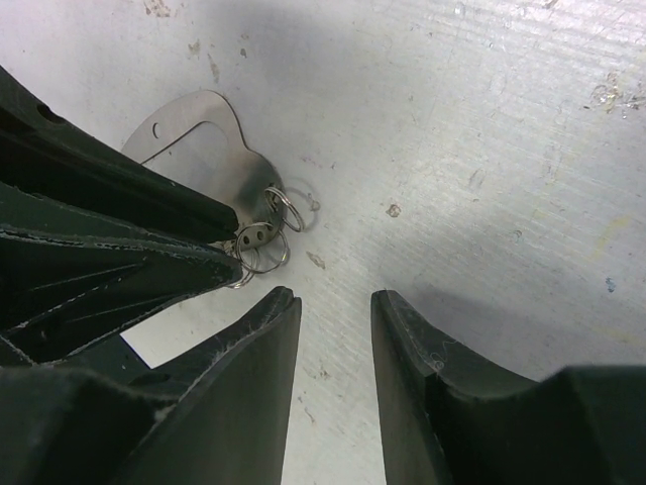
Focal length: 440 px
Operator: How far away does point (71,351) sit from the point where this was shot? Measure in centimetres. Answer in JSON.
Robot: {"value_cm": 16.1}
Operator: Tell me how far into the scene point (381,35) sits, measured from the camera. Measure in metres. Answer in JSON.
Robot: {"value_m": 0.145}
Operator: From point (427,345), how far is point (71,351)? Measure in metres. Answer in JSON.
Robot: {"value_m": 0.134}
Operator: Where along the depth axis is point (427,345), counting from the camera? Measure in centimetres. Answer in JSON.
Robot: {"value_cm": 9.0}
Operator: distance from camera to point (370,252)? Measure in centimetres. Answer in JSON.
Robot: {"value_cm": 16.8}
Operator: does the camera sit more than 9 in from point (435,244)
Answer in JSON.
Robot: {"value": false}
